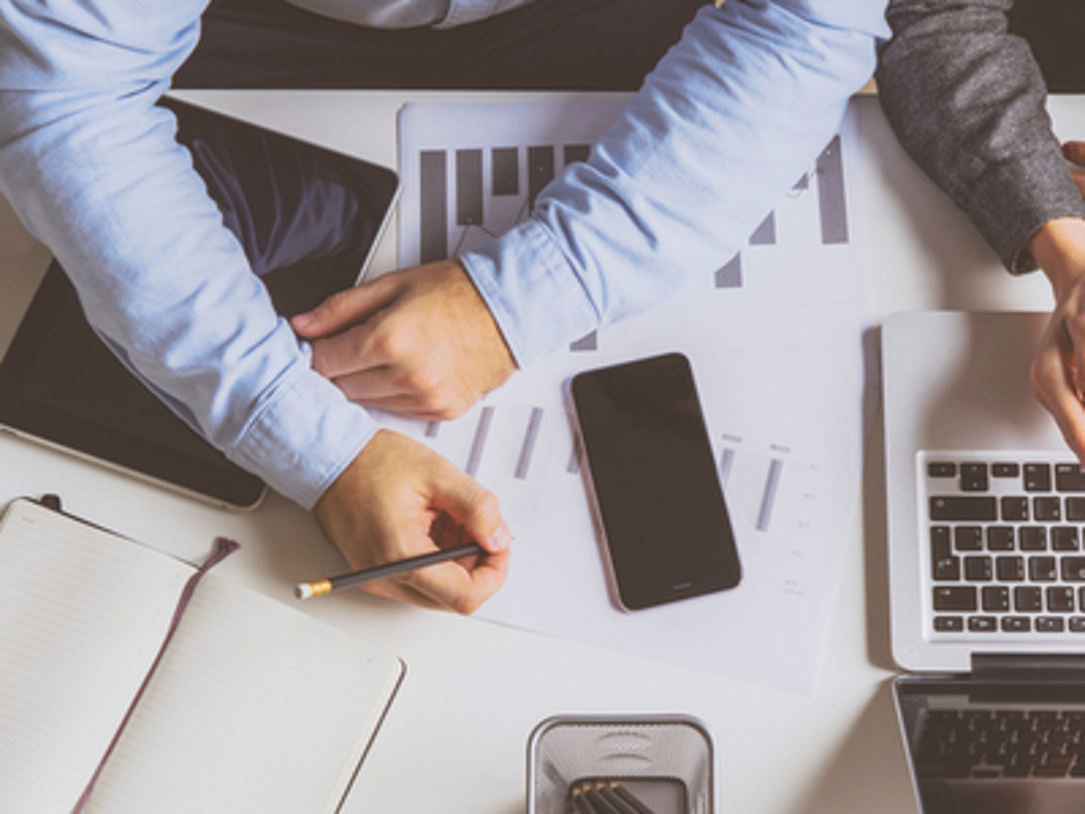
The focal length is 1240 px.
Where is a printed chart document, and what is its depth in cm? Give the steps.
Pixel: (741, 381)
Opposite edges: (503, 104), (812, 685)
Apparent size = √((812 - 503)² + (685 - 104)²) = 658 px
Actual size ≈ 38.4 cm
Distance from the camera = focal length × actual size / apparent size = 1240 × 38.4 / 658 = 72.4 cm
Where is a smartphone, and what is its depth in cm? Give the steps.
Pixel: (652, 481)
Opposite edges: (625, 364), (682, 598)
Apparent size = √((682 - 625)² + (598 - 364)²) = 241 px
Actual size ≈ 13.7 cm
Distance from the camera = focal length × actual size / apparent size = 1240 × 13.7 / 241 = 70.5 cm
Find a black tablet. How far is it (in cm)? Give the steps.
Pixel: (278, 240)
Opposite edges: (55, 446), (343, 158)
Apparent size = √((343 - 55)² + (446 - 158)²) = 407 px
Actual size ≈ 24.2 cm
Distance from the camera = focal length × actual size / apparent size = 1240 × 24.2 / 407 = 73.7 cm
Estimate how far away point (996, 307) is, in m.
0.760
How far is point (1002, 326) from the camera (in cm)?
73.6
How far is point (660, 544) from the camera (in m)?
0.695
